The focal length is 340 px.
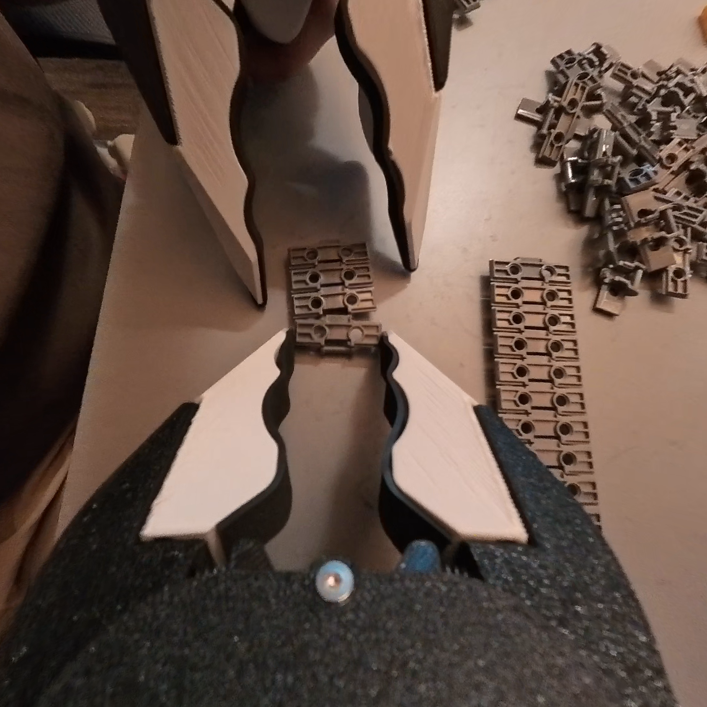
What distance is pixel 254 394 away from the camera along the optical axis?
95mm

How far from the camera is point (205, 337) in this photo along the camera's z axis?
0.504 feet

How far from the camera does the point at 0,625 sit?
0.201 meters

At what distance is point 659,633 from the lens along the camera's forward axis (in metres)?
0.132

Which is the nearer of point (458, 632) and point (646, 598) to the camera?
point (458, 632)

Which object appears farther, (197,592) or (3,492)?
(3,492)

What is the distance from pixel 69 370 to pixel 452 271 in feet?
0.739

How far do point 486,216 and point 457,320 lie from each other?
60 millimetres

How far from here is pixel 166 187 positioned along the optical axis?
17.3 cm

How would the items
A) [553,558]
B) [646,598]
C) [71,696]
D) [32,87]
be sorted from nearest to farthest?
[71,696]
[553,558]
[646,598]
[32,87]

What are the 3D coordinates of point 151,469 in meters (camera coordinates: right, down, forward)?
(-0.045, 0.026, 0.072)

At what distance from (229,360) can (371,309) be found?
0.227 feet

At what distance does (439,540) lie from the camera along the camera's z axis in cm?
6.4

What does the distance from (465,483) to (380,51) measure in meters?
0.135

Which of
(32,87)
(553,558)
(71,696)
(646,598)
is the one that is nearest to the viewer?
(71,696)

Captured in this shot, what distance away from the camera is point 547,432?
144 mm

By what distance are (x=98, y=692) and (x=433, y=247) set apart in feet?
0.585

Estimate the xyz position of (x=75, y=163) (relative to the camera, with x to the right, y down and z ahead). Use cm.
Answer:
(-17.1, -11.7, 20.7)

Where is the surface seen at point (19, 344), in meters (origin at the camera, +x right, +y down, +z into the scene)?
(-0.172, -0.004, 0.168)

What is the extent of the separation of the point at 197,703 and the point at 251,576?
1.5 centimetres

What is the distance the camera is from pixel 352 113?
19.1 cm

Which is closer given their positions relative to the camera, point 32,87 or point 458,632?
point 458,632

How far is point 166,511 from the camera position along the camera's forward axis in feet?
0.208
